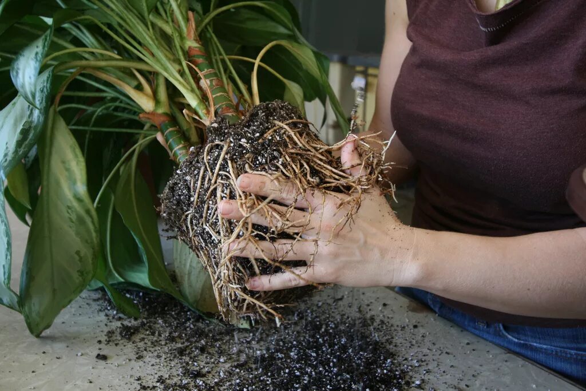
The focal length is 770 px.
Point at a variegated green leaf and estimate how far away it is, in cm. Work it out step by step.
Position in the image: (59, 230)
Opposite edges: (40, 334), (54, 107)
Size in pixels = sqrt((54 - 40)**2 + (334 - 107)**2) = 227 px
Physical size ~ 21.0 cm
Distance = focal length * physical size / size in pixels = 770 * 21.0 / 227 = 71.2 cm
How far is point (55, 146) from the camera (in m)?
0.705
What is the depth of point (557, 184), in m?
0.693
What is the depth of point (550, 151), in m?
0.686
